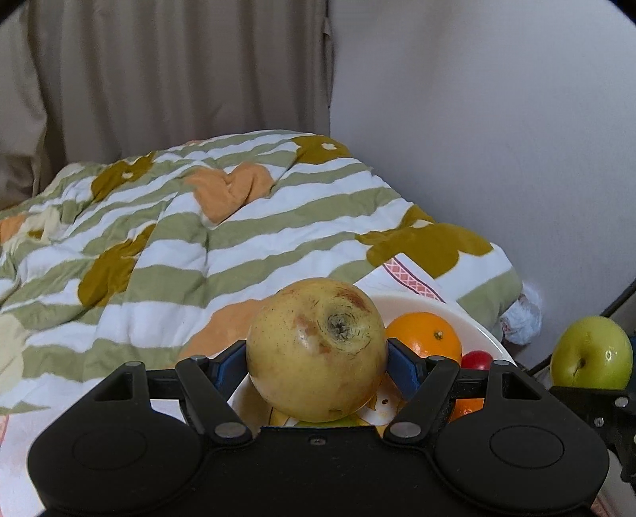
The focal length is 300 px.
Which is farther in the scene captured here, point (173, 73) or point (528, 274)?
point (173, 73)

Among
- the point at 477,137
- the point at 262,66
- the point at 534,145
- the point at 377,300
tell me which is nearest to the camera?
the point at 377,300

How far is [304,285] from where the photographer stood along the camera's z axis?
0.437 feet

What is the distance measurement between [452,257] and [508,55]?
0.504 m

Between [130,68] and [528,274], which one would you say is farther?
[130,68]

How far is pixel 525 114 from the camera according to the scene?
45.6 centimetres

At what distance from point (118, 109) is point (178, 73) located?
26.6 cm

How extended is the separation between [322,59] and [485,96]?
2.270ft

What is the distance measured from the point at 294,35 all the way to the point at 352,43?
0.266 metres

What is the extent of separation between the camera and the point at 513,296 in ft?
1.420

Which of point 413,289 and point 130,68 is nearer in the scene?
point 413,289

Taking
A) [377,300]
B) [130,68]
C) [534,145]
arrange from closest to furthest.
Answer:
1. [377,300]
2. [534,145]
3. [130,68]

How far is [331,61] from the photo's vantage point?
3.034 feet

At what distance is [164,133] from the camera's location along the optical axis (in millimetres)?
959

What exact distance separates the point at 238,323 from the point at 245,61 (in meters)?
1.043

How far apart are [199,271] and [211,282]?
30 millimetres

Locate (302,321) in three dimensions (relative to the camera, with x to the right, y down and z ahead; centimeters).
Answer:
(-0.6, 1.8, 11.8)

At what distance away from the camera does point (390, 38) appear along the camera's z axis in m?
0.663

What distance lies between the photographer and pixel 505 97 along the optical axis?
1.568 feet

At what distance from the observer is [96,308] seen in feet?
1.444

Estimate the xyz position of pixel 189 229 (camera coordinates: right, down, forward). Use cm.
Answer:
(-25.1, -9.4, 53.9)

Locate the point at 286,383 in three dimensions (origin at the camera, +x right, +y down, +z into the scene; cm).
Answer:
(-1.3, 4.3, 11.6)

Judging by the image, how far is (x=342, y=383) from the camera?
115 millimetres
